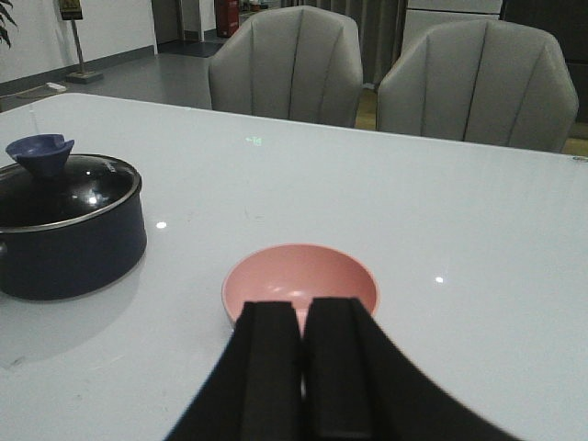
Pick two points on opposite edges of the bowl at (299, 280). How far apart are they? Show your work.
Actual size ≈ 13.3 cm
Edge pixels: (222, 288), (377, 288)
Size in pixels = 377 - 222 = 155 px
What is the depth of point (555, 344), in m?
0.414
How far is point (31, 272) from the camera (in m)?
0.429
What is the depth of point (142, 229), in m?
0.512
